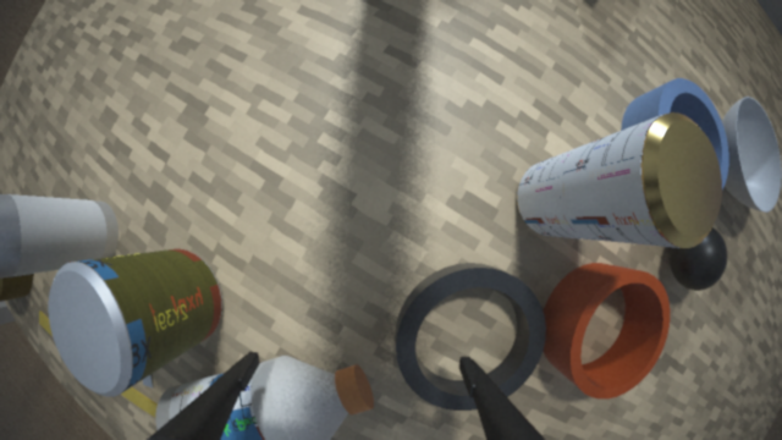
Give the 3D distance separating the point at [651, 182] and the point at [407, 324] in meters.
0.15 meters
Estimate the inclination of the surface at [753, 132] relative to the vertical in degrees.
28 deg
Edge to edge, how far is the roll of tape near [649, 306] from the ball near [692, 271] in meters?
0.04 meters
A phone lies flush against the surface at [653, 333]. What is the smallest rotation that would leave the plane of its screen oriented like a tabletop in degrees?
90 deg
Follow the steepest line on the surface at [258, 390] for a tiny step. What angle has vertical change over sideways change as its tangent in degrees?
50 deg
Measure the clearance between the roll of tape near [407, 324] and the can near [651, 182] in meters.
0.04 meters
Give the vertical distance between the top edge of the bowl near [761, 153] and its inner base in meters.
0.05 meters
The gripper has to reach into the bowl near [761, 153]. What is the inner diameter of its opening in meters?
0.11 meters
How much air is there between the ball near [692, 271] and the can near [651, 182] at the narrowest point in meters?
0.10 meters
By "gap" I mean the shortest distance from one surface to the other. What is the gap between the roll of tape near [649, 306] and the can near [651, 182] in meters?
0.03 meters
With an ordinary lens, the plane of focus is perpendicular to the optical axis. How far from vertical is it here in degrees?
90 deg
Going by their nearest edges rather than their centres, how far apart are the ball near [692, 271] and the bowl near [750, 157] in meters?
0.05 meters
